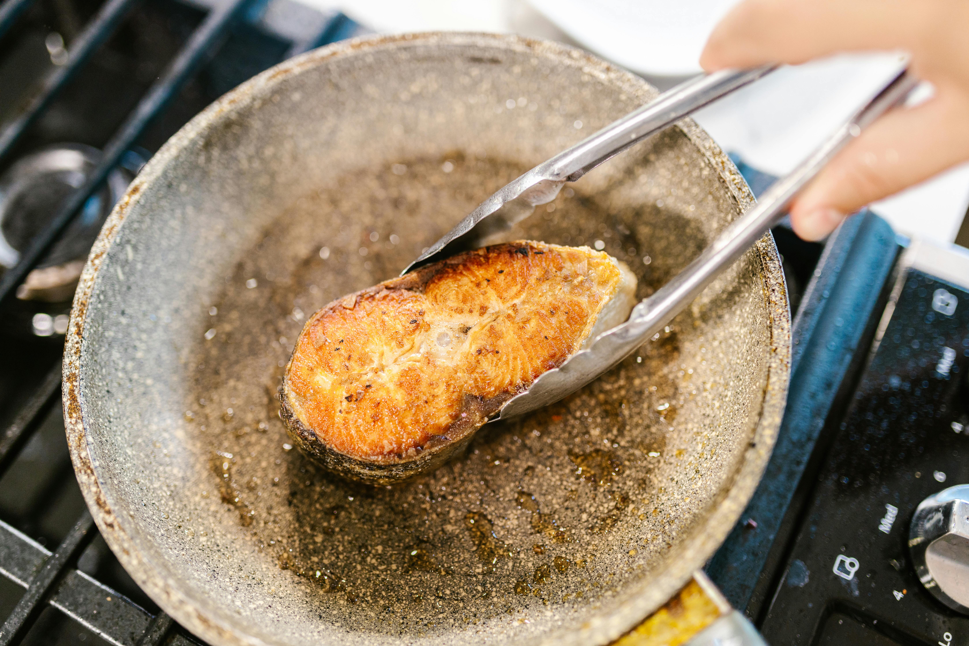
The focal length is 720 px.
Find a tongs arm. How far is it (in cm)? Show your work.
Pixel: (702, 264)
Edge pixels: (501, 415), (914, 78)
Span in pixels = sqrt((914 - 501)**2 + (415 - 78)**2) = 533 px
Physical span ~ 16.8 cm
Depth = focal length * physical span / span in pixels = 720 * 16.8 / 533 = 22.7 cm
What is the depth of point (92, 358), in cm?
25.1
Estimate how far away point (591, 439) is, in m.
0.269
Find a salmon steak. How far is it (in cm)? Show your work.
Pixel: (443, 352)
Edge pixels: (289, 430), (623, 264)
Span in pixels = sqrt((623 - 289)**2 + (430 - 264)**2) = 373 px
Physical span ~ 13.4 cm
Depth = focal length * physical span / span in pixels = 720 * 13.4 / 373 = 25.9 cm
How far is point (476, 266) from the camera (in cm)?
26.6
